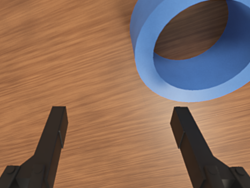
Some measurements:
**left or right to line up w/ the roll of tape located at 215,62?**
Right.

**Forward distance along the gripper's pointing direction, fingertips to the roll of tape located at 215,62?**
4.7 centimetres.

